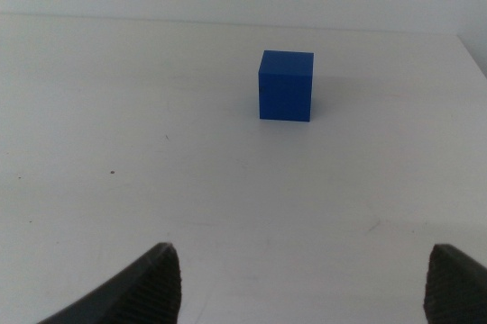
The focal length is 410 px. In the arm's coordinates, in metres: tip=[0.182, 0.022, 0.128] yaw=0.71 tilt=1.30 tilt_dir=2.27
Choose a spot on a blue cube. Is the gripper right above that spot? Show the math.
Blue cube: at (288, 85)
Spot straight below the gripper: below the picture
Offset right in the picture: about -0.003 m
Offset up in the picture: about 0.278 m
Picture right, in the arm's axes = (cos(yaw), sin(yaw)) = (cos(0.71), sin(0.71)) = (0.758, 0.652)
Picture up, in the arm's axes = (-sin(yaw), cos(yaw)) = (-0.652, 0.758)
Move = offset right * picture right + offset up * picture up = -0.003 * (0.758, 0.652) + 0.278 * (-0.652, 0.758) = (-0.184, 0.209) m
New position = tip + move = (0.182, 0.022) + (-0.184, 0.209) = (-0.002, 0.231) m
Length of the move = sqrt((-0.184)^2 + 0.209^2) = 0.278 m
Lined up (within 0.02 m)? 0.278 >= 0.02, so no
